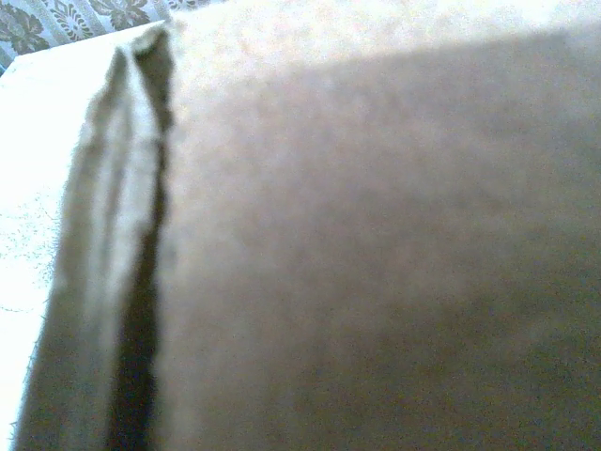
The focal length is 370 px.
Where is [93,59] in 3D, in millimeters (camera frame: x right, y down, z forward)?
(-235, -186, 404)

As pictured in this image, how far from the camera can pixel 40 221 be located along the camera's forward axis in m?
0.268

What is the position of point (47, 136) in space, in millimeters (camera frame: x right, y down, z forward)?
(-236, -82, 333)

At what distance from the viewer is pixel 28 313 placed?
222 millimetres

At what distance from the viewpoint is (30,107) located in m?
0.373

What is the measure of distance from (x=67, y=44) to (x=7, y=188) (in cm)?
24.3

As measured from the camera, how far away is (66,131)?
0.332 m

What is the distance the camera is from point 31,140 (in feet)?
1.100

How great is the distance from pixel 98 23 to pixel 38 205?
287mm

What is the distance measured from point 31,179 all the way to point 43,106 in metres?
0.114

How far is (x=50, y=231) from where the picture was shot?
0.259m

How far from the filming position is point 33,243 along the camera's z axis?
0.256 m

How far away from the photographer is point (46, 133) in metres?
0.337
